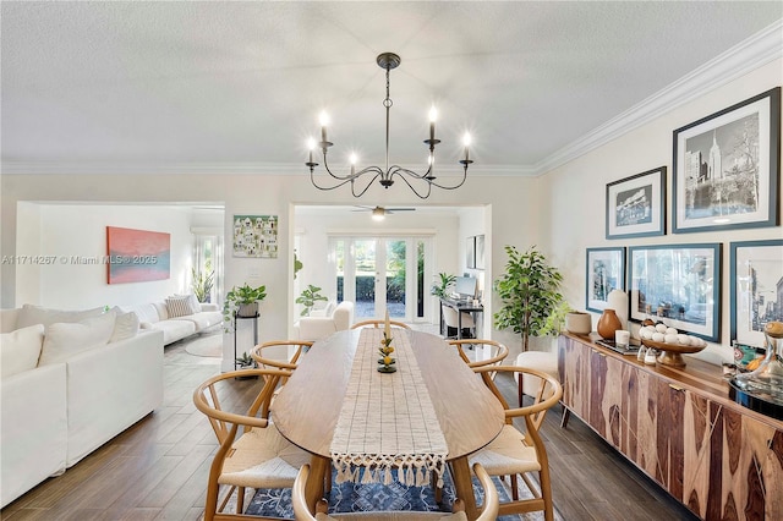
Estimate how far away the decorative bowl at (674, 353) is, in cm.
208.8
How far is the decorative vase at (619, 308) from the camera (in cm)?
275.8
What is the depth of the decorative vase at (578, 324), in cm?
293.0
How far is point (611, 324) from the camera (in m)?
2.71
